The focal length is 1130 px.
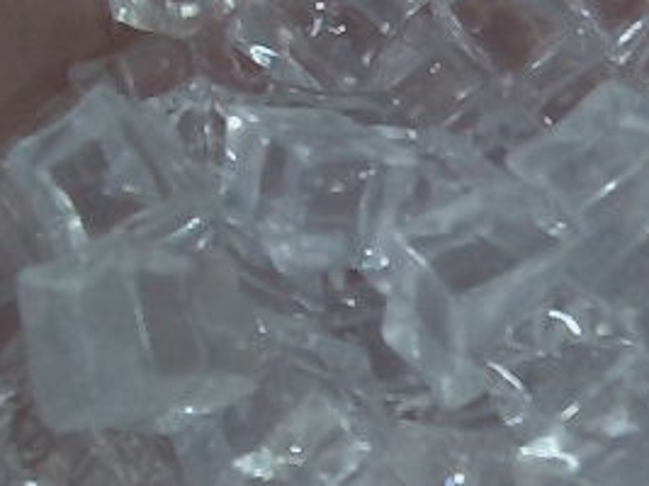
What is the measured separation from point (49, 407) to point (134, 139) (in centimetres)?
4.6

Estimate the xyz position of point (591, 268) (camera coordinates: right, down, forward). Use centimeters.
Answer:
(4.1, 0.4, 17.3)

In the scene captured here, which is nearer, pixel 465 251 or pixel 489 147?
pixel 465 251

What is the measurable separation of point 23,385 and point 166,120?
0.050 meters

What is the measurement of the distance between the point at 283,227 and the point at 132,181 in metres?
0.025

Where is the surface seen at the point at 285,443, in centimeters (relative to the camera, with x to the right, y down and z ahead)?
(-0.5, 2.7, 15.4)

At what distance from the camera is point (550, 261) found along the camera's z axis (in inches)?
6.78

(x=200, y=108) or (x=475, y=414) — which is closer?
(x=475, y=414)

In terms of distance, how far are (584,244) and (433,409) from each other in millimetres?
35

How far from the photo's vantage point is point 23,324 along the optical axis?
160mm

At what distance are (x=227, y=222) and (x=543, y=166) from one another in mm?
53

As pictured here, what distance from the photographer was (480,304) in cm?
16.9

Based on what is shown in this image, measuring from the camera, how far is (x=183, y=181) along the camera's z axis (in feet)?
0.591

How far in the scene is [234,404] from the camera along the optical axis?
0.523 ft

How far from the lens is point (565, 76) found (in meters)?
0.208

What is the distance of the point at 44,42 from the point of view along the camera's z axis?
208 millimetres

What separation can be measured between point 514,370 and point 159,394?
5.2 centimetres

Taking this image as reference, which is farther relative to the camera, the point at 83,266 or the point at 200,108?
the point at 200,108

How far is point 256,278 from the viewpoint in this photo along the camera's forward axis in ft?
0.585

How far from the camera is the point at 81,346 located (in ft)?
0.518

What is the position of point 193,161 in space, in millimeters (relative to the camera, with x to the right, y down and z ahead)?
(-21, -13, 185)
